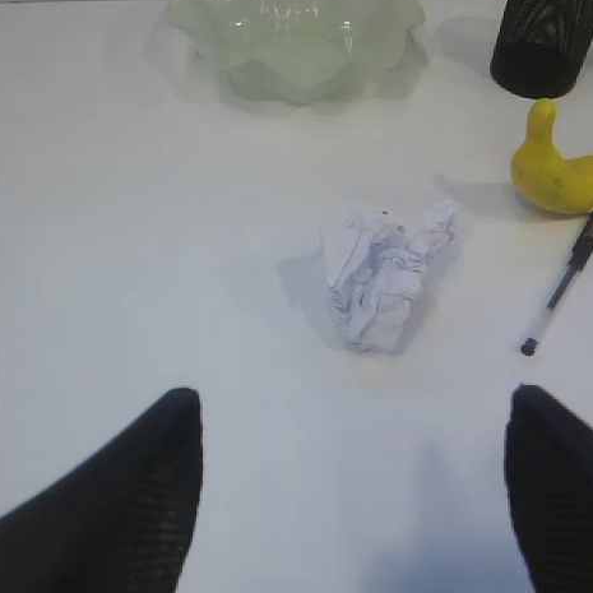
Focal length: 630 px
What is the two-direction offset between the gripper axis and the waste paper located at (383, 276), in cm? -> To center the waste paper located at (383, 276) on the tool axis, the gripper moves 2.1 cm to the right and 6.8 cm down.
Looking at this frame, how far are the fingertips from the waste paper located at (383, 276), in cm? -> The straight-line distance between the gripper tips and the waste paper located at (383, 276) is 25.8 cm.
